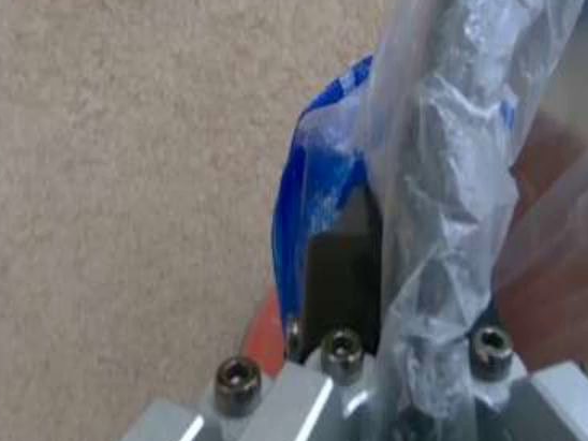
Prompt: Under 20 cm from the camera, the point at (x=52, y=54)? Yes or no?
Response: no

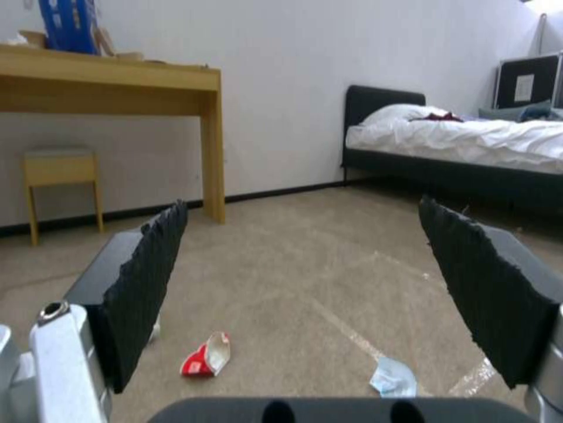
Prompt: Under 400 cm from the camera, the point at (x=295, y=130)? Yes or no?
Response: yes

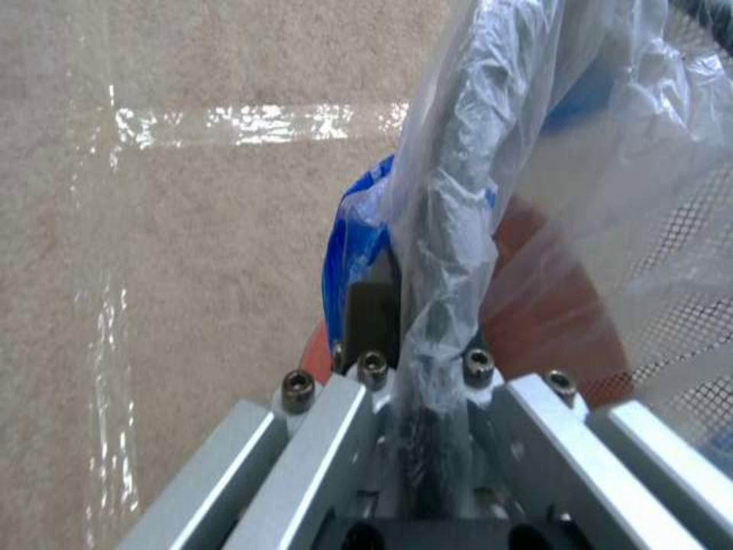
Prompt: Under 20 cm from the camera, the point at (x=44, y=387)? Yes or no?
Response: no

